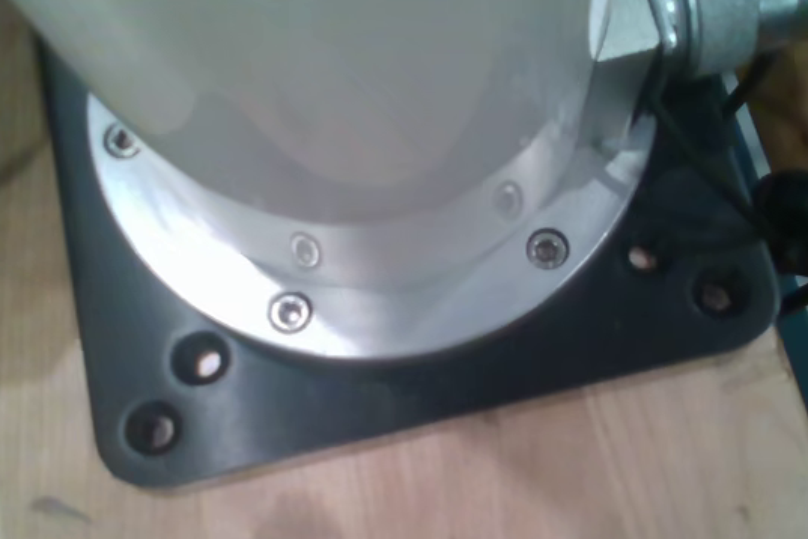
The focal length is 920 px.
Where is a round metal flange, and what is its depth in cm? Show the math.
Location: (295, 303)
Endpoints: (119, 225), (600, 243)
Span in the image = sqrt((600 - 119)^2 + (243 - 225)^2) = 481 px
Actual span: about 10.0 cm
Distance from the camera = focal length * actual span / span in the image = 920 * 10.0 / 481 = 19.1 cm
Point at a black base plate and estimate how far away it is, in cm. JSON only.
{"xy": [623, 319], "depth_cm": 19.4}
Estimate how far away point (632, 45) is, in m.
0.159
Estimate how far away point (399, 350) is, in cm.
18.4
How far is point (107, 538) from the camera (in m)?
0.194
